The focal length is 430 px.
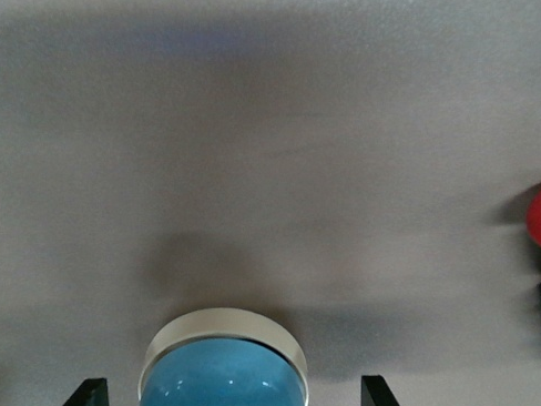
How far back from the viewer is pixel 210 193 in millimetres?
135

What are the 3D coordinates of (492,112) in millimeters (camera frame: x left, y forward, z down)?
(-64, 126, -26)

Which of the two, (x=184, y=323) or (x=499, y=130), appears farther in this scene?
(x=184, y=323)

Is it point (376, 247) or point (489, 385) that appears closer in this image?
point (376, 247)

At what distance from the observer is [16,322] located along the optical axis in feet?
0.500

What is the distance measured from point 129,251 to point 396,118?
9.4cm

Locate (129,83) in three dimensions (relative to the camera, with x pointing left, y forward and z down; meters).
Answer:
(0.040, 0.121, -0.033)

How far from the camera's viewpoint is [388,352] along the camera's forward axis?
16.1 centimetres

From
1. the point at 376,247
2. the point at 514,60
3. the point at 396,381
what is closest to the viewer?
the point at 514,60

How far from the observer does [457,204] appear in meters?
0.137

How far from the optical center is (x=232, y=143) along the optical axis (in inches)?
5.06

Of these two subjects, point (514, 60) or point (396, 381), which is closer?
point (514, 60)

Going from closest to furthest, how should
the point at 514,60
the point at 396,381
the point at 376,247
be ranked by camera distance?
the point at 514,60 → the point at 376,247 → the point at 396,381

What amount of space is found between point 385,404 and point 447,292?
0.156 feet

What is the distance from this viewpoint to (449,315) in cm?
15.4

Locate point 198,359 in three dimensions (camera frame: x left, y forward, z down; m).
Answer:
(0.023, 0.135, 0.051)

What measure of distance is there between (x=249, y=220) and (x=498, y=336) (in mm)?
104

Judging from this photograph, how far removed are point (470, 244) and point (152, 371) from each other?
0.115 metres

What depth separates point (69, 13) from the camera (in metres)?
0.114

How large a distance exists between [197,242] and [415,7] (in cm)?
9.3

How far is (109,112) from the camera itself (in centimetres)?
12.4

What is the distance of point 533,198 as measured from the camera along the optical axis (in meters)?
0.137

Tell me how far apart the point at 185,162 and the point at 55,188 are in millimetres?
42
